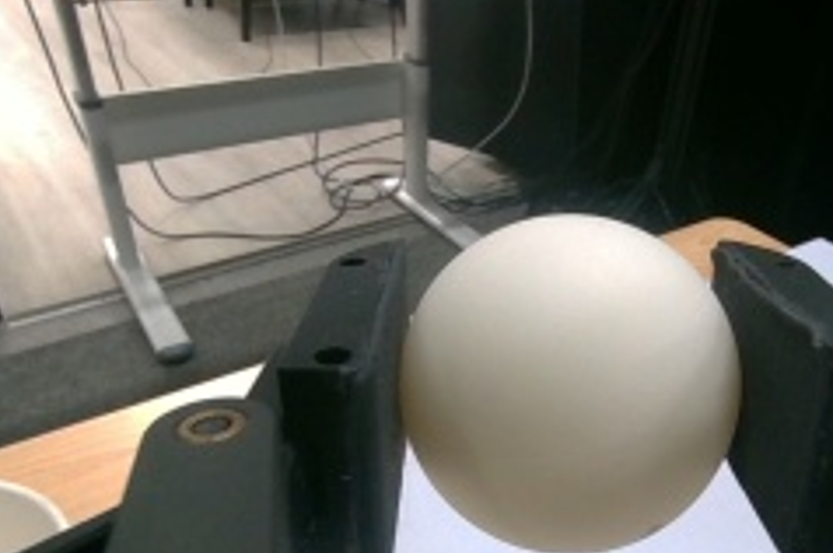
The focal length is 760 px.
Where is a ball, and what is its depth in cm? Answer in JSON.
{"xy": [568, 348], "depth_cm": 9.5}
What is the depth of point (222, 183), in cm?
222.0
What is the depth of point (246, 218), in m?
2.067
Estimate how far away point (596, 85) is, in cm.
180.8
